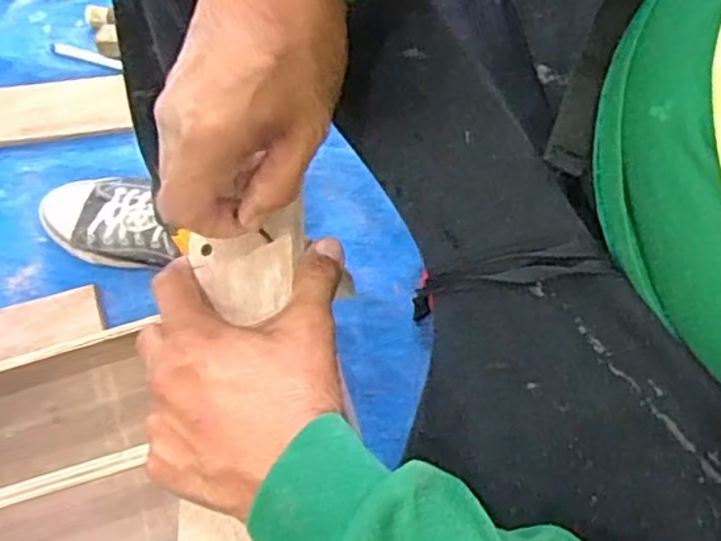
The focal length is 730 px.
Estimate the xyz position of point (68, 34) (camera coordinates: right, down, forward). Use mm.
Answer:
(-352, -285, 901)

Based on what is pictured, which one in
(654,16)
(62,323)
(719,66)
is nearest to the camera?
(719,66)

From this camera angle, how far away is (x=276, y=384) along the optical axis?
1.123 ft

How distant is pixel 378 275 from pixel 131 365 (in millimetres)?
294

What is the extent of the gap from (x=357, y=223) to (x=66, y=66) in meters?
0.400

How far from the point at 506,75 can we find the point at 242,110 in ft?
0.483

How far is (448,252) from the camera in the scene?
380 millimetres

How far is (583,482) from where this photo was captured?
347 millimetres

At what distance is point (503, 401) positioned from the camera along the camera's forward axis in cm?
36.1

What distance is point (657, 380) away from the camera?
1.132 ft

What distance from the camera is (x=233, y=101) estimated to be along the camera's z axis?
0.327 m

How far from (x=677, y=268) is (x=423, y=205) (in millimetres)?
136

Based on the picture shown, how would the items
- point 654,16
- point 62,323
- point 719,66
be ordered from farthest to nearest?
point 62,323
point 654,16
point 719,66

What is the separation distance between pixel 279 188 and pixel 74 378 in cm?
56.3

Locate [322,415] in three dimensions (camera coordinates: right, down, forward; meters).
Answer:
(-0.017, 0.066, 0.331)

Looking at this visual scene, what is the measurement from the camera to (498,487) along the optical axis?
1.163 feet

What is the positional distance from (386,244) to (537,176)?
0.499 meters

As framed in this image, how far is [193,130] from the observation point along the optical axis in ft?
1.089

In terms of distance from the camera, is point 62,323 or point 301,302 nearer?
point 301,302

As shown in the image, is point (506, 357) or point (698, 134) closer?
point (698, 134)

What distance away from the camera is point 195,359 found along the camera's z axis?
360 millimetres

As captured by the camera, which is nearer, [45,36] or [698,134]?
[698,134]

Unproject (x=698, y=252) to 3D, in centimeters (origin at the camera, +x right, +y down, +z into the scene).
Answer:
(14.1, -0.7, 29.9)
